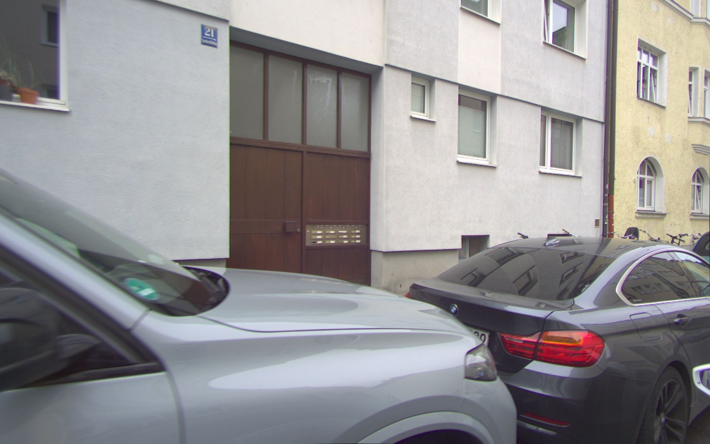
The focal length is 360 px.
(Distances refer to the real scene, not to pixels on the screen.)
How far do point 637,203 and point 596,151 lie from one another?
3.38 meters

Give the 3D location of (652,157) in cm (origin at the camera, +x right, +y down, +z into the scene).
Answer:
(917, -200, 1133)

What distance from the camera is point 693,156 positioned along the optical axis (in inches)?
508

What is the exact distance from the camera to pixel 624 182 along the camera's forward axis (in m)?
10.5

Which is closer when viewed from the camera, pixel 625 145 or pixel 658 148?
pixel 625 145

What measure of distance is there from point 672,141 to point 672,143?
50 mm

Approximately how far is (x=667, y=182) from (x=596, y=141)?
4571mm

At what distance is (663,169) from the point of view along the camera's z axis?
11.8 metres

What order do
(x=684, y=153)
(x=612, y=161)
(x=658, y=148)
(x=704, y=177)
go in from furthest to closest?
(x=704, y=177), (x=684, y=153), (x=658, y=148), (x=612, y=161)

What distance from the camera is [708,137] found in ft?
44.3

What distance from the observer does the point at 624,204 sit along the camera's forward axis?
34.4 ft

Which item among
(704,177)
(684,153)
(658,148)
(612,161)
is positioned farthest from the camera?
(704,177)

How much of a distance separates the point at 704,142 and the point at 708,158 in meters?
1.00

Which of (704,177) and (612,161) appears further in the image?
(704,177)

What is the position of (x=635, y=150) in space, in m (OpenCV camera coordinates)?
(8.24, -2.11, 10.79)

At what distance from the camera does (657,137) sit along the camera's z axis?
11469 mm

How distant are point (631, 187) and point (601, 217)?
7.51 feet

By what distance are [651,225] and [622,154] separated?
2.70m

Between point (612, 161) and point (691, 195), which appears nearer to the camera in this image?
point (612, 161)

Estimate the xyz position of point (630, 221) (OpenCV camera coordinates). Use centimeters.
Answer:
(800, -8, 1069)

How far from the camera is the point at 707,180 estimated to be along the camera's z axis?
537 inches

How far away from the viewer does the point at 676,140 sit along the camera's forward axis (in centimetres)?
1216

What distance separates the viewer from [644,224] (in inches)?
438
